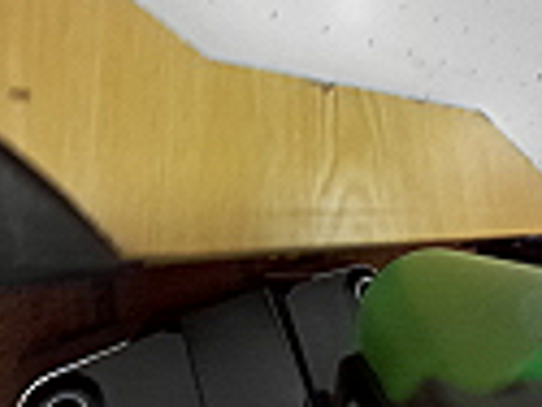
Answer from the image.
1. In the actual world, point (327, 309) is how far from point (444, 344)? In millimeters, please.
Around 638 millimeters.
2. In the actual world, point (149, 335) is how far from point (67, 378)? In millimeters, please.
Around 113 millimeters.
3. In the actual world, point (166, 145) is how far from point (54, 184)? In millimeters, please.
Around 61 millimeters.
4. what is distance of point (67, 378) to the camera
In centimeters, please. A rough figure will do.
The depth is 55 centimeters.
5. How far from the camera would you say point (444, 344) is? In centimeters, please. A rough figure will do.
Maybe 10 centimeters.
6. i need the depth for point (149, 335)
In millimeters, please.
Maybe 606 millimeters.
